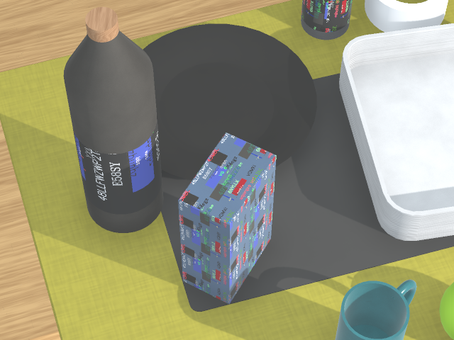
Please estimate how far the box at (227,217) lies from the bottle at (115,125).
14 cm
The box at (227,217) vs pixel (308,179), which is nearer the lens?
the box at (227,217)
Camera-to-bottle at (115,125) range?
113 cm
